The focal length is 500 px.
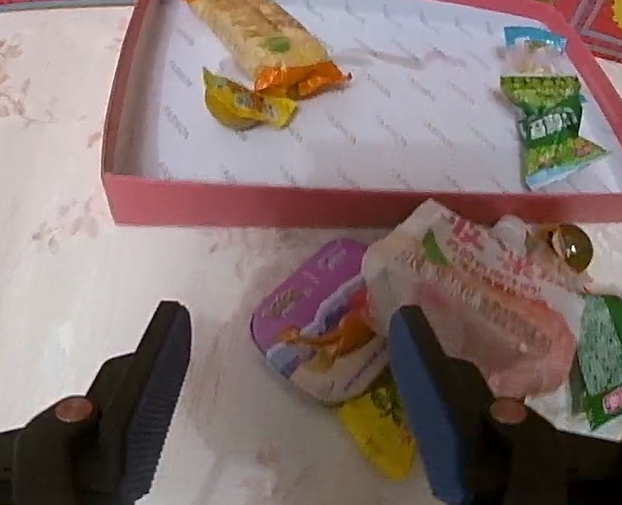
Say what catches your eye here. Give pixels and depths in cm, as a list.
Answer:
- pink pouch [466,283]: 13.7 cm

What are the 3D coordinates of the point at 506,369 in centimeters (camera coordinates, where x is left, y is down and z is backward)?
(-5.5, 3.4, -12.8)

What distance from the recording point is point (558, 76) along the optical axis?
0.810ft

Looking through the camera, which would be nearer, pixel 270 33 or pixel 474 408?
pixel 474 408

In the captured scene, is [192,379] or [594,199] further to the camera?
[594,199]

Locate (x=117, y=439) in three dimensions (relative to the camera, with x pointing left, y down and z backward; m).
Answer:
(0.031, 0.032, -0.072)

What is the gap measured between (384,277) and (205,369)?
7.5 centimetres

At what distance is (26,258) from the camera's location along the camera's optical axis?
0.576 feet

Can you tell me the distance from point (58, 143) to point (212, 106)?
77 millimetres

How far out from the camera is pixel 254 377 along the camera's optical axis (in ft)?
0.563

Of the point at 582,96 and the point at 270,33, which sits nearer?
the point at 270,33

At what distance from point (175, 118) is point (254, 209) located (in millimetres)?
72

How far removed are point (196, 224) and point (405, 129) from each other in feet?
0.395

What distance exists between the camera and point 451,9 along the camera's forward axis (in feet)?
0.979

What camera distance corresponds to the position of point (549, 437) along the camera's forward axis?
0.074 metres

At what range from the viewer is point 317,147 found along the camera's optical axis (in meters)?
0.229

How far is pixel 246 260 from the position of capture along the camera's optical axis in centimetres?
19.5

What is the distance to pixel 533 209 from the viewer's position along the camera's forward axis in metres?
0.207
